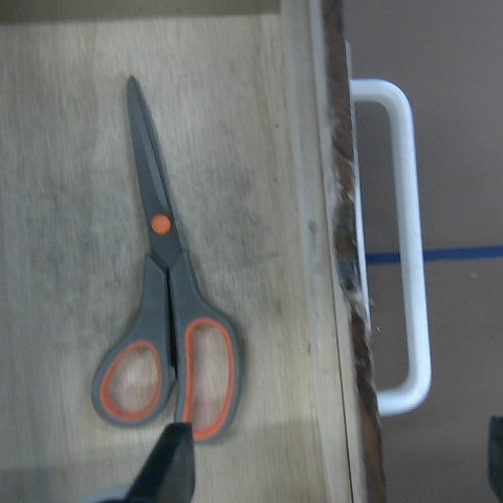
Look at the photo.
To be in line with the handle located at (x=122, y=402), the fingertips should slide 4.3 inches to the left.
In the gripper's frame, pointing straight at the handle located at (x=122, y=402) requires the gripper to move down.
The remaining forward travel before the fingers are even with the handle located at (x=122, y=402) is 3.8 inches.
